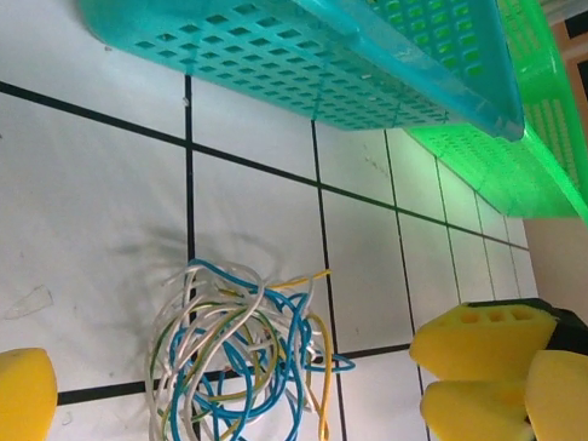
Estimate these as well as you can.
vertical gripper jog to the teal basket near (347,15) in wrist frame	up by 59 millimetres
jaw tips to the green basket near (528,166) forward along the approach axis	313 millimetres
the teal basket near (347,15) horizontal offset from tool tip	right by 16 millimetres
the green basket near (528,166) L/R of the fingertips	right
the teal basket near (347,15) camera distance	128 millimetres
